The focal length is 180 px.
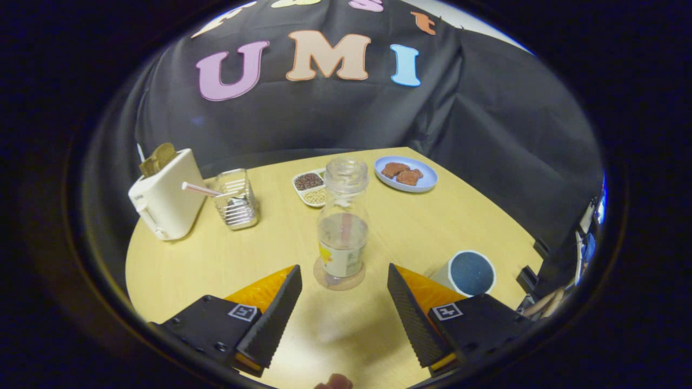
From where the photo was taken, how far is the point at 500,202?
0.715 m

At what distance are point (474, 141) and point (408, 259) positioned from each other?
0.926 meters

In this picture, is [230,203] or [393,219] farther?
[393,219]

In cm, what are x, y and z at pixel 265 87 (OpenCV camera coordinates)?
(-30.0, -46.2, 44.7)

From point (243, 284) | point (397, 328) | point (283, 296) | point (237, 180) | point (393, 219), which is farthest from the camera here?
point (393, 219)

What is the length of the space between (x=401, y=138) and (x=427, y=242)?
0.693 m

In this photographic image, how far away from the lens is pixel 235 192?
0.258m

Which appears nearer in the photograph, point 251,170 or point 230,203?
point 230,203

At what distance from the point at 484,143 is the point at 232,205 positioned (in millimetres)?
1115

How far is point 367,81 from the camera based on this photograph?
575mm

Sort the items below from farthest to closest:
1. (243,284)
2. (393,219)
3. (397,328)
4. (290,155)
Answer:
(290,155) > (393,219) > (243,284) > (397,328)

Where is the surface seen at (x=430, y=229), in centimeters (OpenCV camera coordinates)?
(16.9, 6.8, 34.3)

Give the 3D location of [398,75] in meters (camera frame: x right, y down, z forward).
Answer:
(0.224, -0.670, 0.593)

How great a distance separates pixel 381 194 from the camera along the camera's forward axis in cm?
45.1

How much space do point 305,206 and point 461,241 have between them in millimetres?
349

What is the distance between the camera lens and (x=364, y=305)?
0.206m

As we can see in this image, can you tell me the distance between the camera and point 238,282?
0.212 metres

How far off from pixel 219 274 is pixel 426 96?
1116 millimetres

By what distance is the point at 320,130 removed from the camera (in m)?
0.647

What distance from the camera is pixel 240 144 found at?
0.544 meters

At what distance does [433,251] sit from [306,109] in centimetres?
65.7

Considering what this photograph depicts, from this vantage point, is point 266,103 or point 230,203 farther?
point 266,103

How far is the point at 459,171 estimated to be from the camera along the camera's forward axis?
36.11 inches
